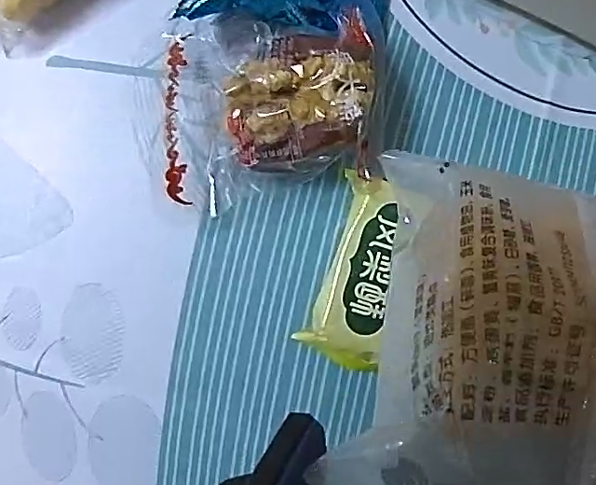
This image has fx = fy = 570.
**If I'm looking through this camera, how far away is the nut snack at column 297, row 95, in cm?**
19.7 centimeters

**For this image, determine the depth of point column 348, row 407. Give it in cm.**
22.0 centimeters

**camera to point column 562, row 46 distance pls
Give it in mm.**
226 millimeters

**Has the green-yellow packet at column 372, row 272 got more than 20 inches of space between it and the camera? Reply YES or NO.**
NO

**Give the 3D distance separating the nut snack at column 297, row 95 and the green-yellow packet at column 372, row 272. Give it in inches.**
2.7 inches

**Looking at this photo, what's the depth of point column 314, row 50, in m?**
0.201 meters

